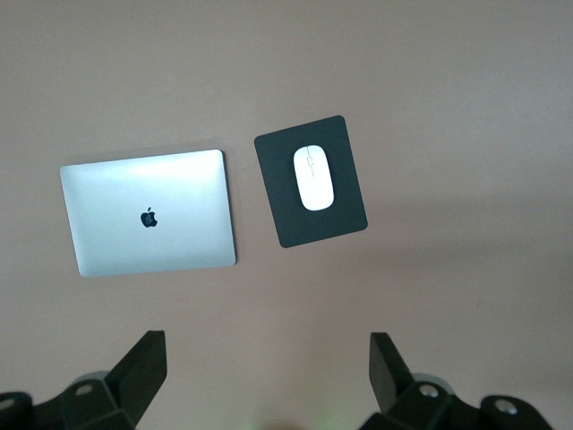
which one's actually smaller, the laptop or the mouse?
(A) the mouse (B) the laptop

(A)

To get the laptop over to the mouse, would it have to go right or left in the image?
(A) left (B) right

(B)

